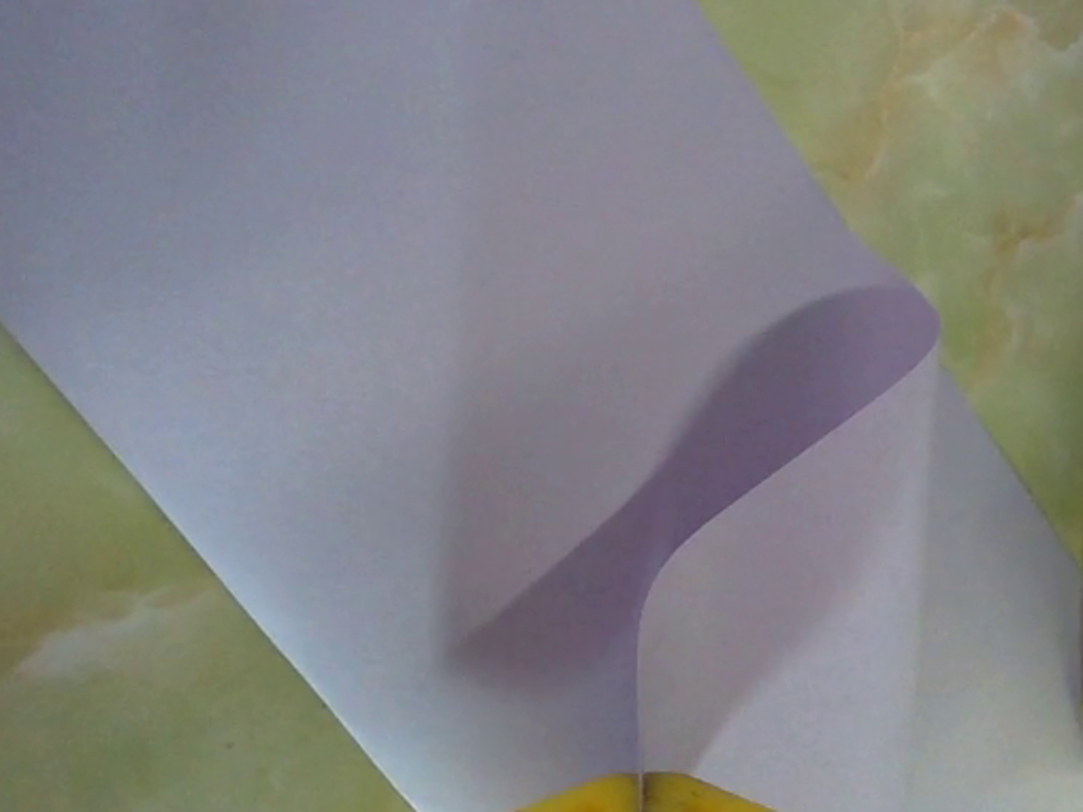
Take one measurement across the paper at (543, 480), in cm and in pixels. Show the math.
Physical size ≈ 9.7 cm
Endpoints: (309, 679), (843, 228)
Size in pixels = √((843 - 309)² + (679 - 228)²) = 699 px
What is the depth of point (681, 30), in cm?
12.0
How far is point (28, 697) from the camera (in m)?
0.09
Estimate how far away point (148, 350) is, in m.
0.09
